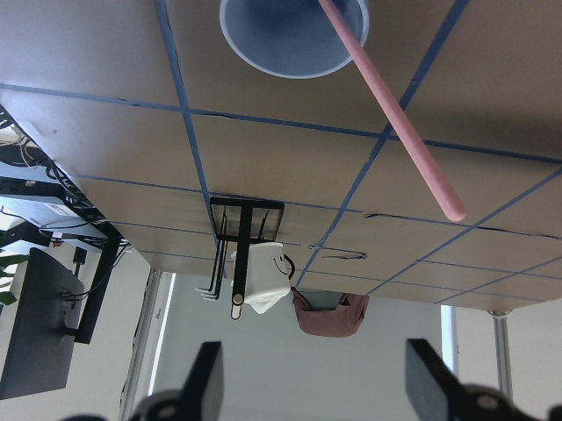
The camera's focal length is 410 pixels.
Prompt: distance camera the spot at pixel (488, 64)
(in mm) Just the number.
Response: 366

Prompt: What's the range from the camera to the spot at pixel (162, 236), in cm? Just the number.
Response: 97.3

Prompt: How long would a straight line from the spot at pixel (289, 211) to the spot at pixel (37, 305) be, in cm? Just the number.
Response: 66.1

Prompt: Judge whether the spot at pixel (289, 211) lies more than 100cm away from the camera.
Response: No.

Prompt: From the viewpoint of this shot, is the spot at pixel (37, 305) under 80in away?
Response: Yes.

